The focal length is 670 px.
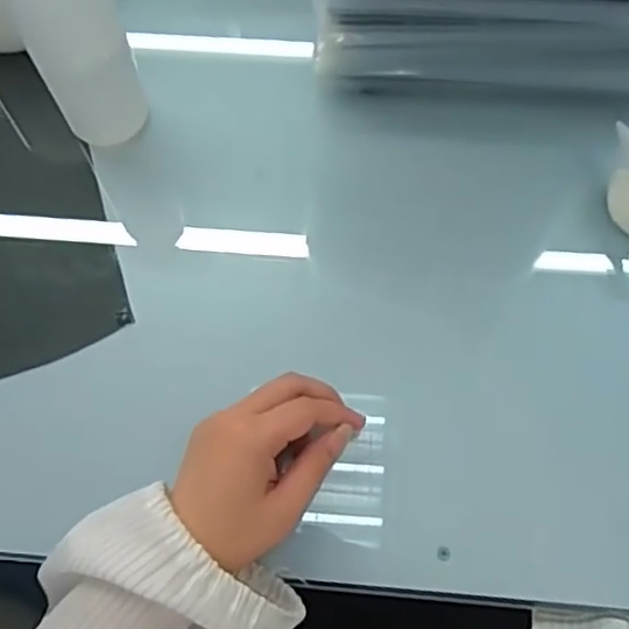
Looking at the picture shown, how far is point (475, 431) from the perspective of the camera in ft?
2.829

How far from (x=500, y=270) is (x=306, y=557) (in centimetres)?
42.7

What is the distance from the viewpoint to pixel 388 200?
32.52 inches

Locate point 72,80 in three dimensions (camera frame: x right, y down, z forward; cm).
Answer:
(-16.7, -16.2, 44.0)

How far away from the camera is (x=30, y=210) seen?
53.7 cm

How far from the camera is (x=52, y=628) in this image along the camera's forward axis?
1.213ft

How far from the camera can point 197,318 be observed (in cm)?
79.8

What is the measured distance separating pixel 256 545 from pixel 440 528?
0.531 m

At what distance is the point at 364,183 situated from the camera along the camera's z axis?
2.657 feet

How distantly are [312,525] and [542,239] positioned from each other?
450 mm

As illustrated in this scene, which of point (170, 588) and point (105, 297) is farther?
point (105, 297)

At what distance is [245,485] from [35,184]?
0.332 metres

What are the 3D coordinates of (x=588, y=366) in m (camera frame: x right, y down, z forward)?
(0.316, 0.055, 0.792)

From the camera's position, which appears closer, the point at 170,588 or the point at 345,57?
the point at 170,588

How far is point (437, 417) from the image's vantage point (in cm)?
88.0

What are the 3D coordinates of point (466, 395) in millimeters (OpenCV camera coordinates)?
(192, 98, 870)

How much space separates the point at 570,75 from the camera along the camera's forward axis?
0.511 metres

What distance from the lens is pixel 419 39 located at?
1.535 ft

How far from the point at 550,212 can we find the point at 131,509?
0.603m

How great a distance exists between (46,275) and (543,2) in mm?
394
